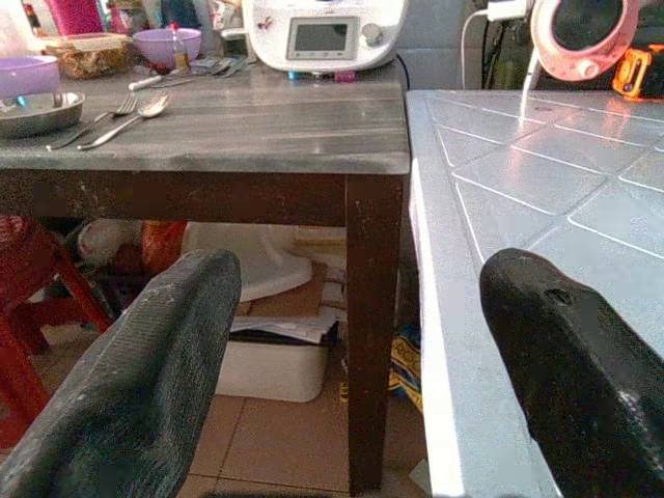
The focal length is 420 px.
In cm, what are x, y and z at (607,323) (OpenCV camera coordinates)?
(4.4, 1.2, 6.8)

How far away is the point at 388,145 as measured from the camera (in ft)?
1.381

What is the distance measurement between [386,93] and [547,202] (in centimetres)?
38.3

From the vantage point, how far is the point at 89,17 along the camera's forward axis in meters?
0.893

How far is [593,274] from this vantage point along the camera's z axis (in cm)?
22.6

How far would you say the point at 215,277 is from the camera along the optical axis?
85mm

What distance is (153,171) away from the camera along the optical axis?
1.440ft

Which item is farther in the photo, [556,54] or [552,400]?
[556,54]

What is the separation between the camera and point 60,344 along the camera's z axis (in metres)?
1.110

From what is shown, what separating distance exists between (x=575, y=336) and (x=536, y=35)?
0.649m

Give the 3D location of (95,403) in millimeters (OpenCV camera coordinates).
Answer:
(-32, 20, 55)

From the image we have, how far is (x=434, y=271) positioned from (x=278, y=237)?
84.4 centimetres

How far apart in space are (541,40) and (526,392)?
64.5 centimetres

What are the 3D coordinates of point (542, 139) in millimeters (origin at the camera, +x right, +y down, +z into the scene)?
(215, -114, 437)

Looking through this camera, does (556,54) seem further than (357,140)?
Yes

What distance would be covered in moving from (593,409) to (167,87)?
79.0cm

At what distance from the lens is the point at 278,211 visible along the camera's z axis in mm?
469

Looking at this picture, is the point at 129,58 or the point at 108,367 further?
the point at 129,58

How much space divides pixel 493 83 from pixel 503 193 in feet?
2.109

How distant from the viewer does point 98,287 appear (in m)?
1.062

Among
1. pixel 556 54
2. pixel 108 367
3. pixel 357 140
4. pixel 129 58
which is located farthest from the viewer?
pixel 129 58

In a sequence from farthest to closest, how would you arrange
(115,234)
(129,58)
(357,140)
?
(115,234) → (129,58) → (357,140)

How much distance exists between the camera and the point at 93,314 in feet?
3.180
